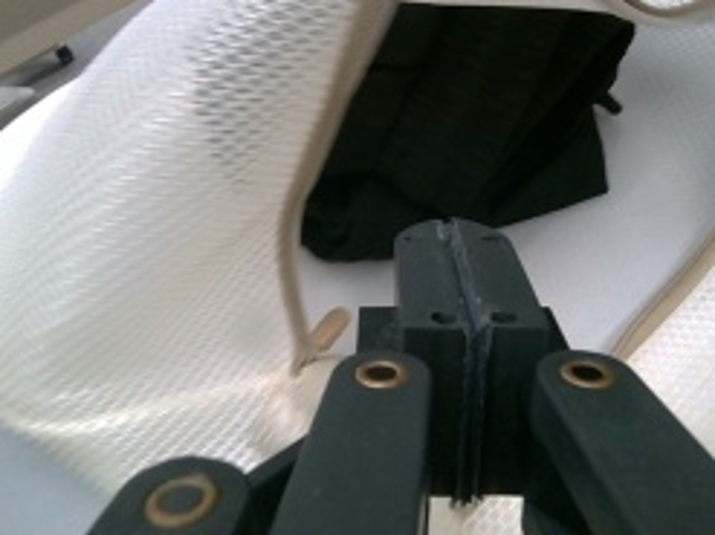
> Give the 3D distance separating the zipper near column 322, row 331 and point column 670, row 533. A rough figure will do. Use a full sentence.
Point column 670, row 533 lies at a distance from the zipper near column 322, row 331 of about 20 centimetres.
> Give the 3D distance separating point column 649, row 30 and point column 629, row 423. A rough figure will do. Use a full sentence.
Point column 629, row 423 lies at a distance from point column 649, row 30 of about 32 centimetres.
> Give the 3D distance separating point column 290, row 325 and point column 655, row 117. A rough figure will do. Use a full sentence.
Point column 655, row 117 lies at a distance from point column 290, row 325 of about 19 centimetres.
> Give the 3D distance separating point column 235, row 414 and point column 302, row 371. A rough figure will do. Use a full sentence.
Point column 302, row 371 lies at a distance from point column 235, row 414 of about 3 centimetres.
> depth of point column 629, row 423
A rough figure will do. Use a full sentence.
Measured from the camera, point column 629, row 423 is 6 centimetres away.
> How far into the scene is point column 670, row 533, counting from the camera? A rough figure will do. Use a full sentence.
The camera sees point column 670, row 533 at a depth of 5 centimetres.
